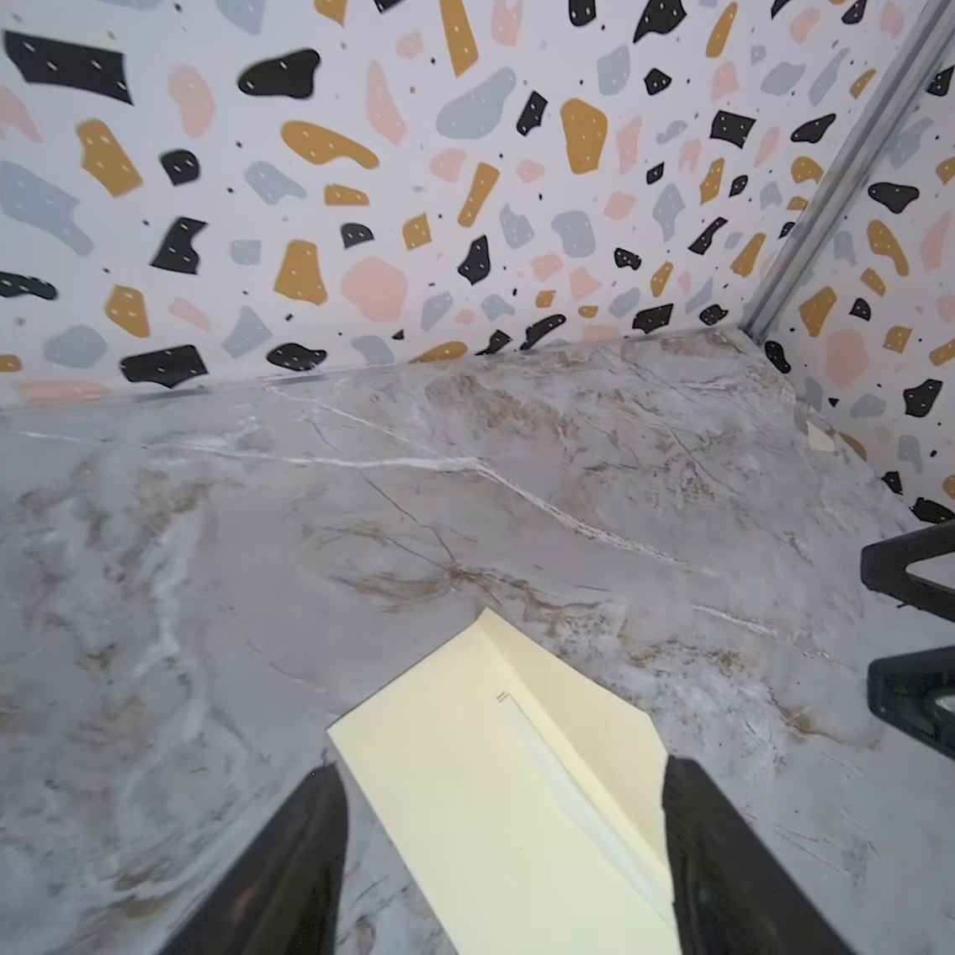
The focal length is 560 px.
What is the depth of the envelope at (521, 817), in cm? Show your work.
Physical size ≈ 16.1 cm
Endpoints: (415, 880), (657, 737)
Size in the image = √((657 − 415)² + (880 − 737)²) = 281 px
Distance from the camera = focal length × physical size ÷ size in the image = 560 × 16.1 ÷ 281 = 32.1 cm
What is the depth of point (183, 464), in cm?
40.0
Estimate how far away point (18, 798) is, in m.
0.269
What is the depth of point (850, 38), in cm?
49.8
